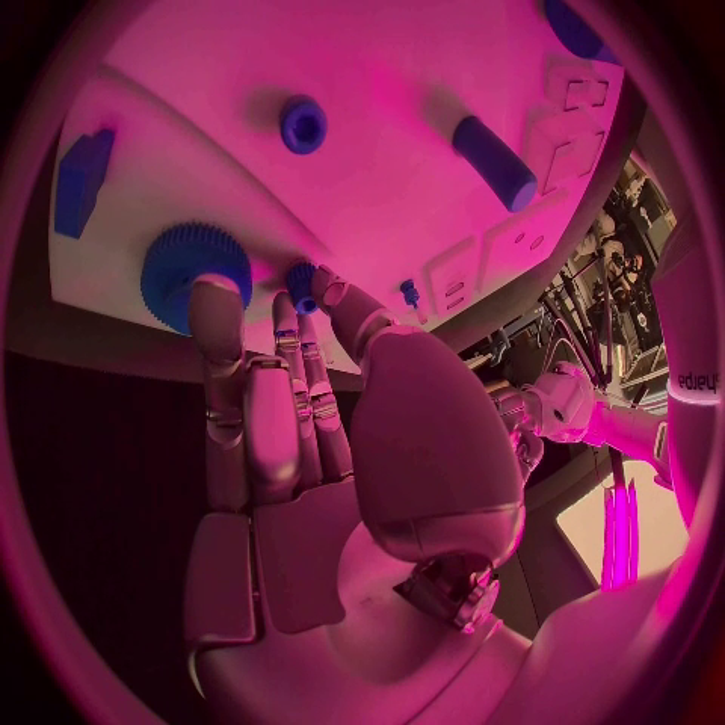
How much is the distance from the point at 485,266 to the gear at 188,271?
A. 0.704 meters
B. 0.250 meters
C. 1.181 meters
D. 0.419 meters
B
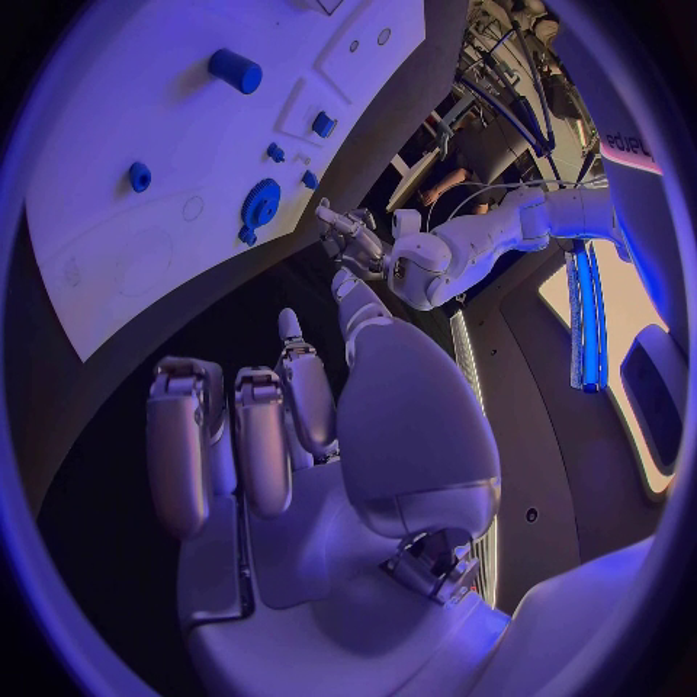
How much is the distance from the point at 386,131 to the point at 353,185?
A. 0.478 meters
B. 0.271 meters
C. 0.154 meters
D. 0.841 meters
C
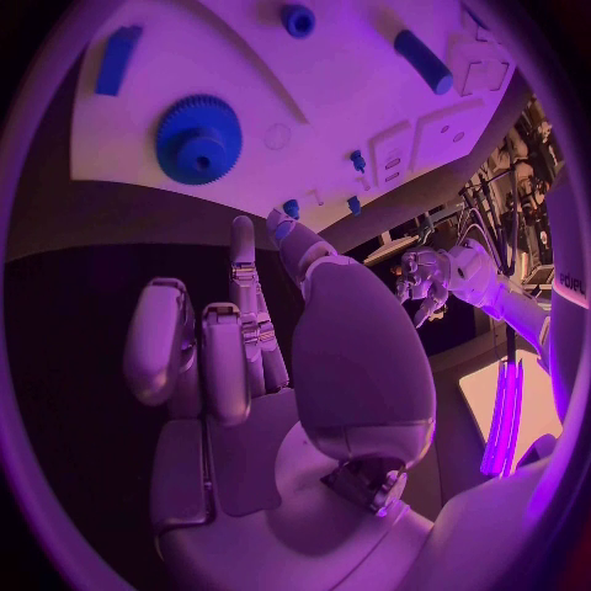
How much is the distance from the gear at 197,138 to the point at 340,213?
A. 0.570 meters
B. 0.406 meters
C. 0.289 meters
C
